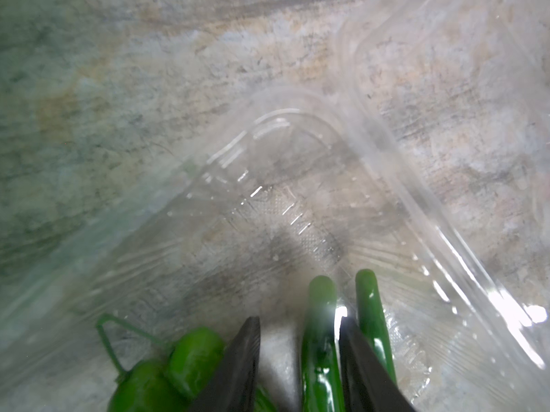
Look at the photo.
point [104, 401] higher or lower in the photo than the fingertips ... Lower.
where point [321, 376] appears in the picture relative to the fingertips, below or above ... Below.
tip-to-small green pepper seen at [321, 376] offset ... Right: 8 mm, down: 10 mm, back: 11 mm.
